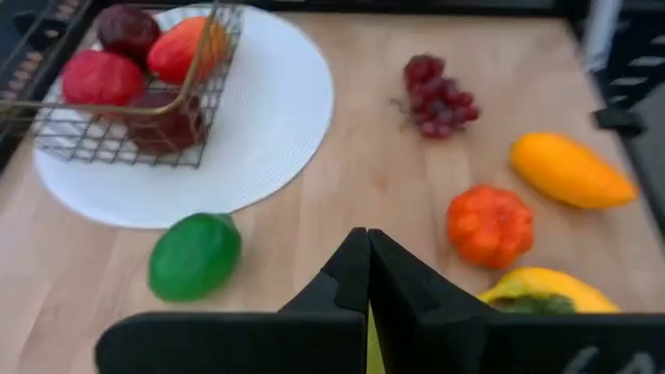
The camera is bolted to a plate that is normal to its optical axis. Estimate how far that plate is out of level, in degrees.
approximately 29 deg
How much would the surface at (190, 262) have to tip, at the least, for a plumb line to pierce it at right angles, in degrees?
approximately 15 deg
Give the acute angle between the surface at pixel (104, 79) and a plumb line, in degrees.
approximately 66 deg
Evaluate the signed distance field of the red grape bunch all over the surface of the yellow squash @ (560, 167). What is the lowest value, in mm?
approximately 51 mm
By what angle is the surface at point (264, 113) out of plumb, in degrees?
approximately 89 deg
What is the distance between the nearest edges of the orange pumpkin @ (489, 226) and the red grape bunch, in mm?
approximately 94 mm
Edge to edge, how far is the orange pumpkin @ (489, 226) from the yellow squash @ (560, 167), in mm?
approximately 64 mm
